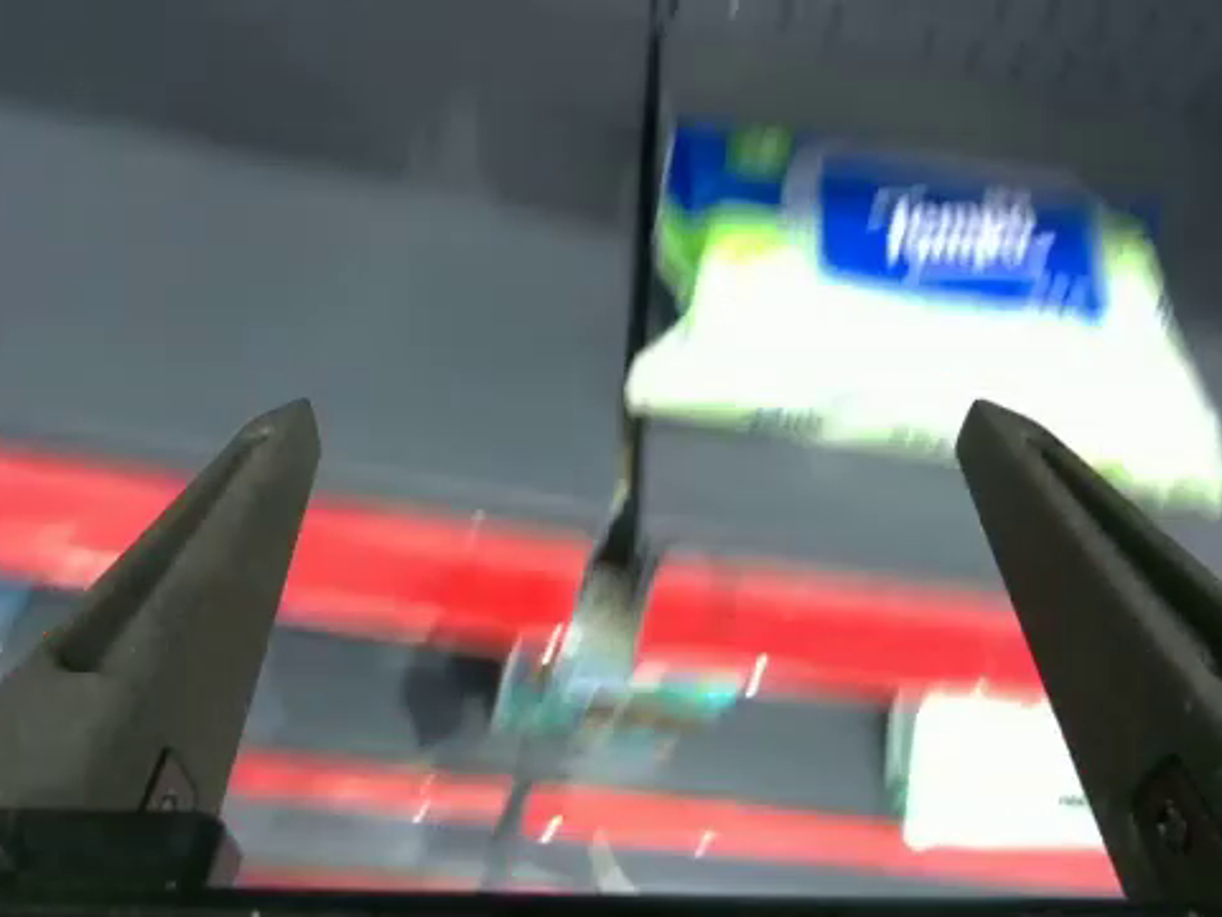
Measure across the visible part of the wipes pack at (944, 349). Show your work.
Real size ≈ 10.2 cm
Edge pixels: (925, 455), (977, 167)
Apparent size = √((977 - 925)² + (455 - 167)²) = 293 px
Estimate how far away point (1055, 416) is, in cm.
26.4
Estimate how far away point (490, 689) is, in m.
0.612
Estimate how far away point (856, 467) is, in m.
0.283
